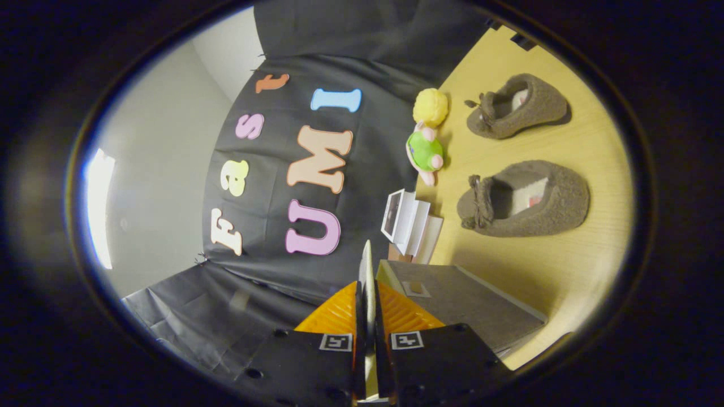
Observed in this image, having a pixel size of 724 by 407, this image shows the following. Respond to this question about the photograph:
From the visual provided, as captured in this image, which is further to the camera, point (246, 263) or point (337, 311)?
point (246, 263)

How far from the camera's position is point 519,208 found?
0.204 metres

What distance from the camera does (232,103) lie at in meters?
0.875

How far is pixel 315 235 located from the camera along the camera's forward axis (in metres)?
0.961

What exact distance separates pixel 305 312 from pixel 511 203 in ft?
3.272

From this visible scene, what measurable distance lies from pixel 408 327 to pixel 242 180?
1.178 m

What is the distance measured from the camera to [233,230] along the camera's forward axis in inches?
37.50

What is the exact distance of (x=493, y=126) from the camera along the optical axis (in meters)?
0.212

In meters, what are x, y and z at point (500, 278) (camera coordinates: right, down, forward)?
(0.203, 0.118, 0.208)

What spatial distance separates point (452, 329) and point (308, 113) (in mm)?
1147

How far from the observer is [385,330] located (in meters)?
0.072

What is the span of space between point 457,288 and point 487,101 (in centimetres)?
30.6

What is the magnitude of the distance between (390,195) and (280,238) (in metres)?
0.668

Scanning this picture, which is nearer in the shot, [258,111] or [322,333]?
[322,333]

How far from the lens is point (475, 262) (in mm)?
287

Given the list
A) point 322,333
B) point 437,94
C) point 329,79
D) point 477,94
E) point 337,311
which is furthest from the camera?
point 329,79

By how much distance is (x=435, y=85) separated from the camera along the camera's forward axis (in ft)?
2.723

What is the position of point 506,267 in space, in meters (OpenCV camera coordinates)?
(0.207, 0.095, 0.203)

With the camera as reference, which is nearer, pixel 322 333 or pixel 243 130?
pixel 322 333

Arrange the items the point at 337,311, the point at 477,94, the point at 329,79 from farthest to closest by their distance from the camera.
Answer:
the point at 329,79 > the point at 477,94 > the point at 337,311

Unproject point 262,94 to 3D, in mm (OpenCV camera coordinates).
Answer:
(-715, -921, 871)

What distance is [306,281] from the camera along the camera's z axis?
3.091 ft

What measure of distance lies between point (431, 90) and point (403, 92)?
46.0 cm
